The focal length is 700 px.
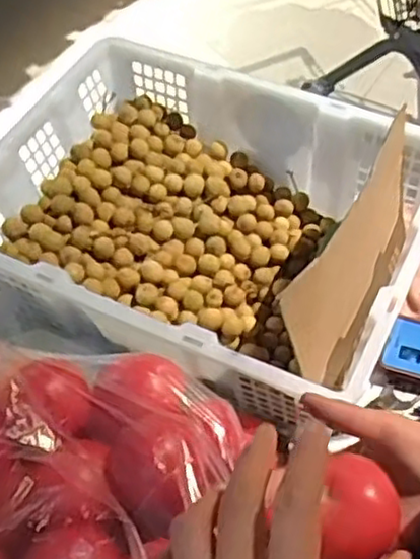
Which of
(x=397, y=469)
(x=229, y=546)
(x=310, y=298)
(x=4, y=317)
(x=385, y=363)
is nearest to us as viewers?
(x=229, y=546)

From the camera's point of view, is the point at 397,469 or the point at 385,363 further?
the point at 385,363

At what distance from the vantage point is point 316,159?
865 millimetres

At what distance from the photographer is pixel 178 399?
484 millimetres

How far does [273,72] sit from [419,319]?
5.536 ft

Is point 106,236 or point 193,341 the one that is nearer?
point 193,341

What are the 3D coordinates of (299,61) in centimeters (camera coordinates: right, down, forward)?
(29.6, -70.6, 230.7)

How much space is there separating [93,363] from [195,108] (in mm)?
485

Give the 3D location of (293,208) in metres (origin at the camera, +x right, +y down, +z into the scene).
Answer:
(0.105, -0.088, 0.875)

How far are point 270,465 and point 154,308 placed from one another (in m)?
0.470

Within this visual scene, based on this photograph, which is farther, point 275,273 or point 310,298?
point 275,273

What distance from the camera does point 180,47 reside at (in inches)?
100.01

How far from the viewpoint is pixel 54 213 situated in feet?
2.702

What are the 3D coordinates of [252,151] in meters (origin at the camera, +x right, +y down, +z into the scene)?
(0.055, -0.162, 0.904)

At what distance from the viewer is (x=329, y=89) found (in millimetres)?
2158

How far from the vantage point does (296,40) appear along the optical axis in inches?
101.99

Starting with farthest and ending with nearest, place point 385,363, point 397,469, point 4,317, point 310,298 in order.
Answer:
point 4,317
point 385,363
point 310,298
point 397,469

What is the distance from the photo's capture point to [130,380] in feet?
1.593

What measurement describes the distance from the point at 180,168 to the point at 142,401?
45.8cm

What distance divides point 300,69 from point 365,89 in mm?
271

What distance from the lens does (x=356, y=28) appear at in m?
2.503

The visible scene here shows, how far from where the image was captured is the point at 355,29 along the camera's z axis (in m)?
2.506

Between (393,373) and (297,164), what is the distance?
0.289 metres
